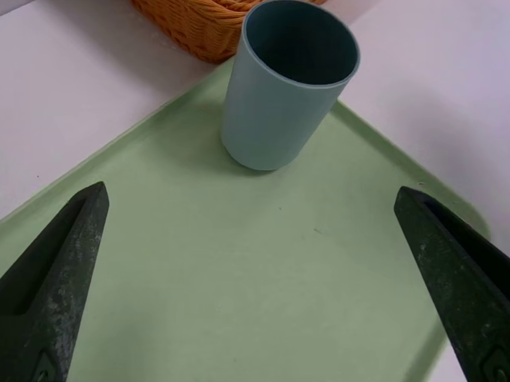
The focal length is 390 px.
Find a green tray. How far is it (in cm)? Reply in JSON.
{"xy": [260, 312], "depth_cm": 25.9}
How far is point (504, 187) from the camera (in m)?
0.344
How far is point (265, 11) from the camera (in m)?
0.239
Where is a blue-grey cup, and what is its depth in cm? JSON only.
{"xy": [295, 65], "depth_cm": 27.6}
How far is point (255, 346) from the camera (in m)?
0.249
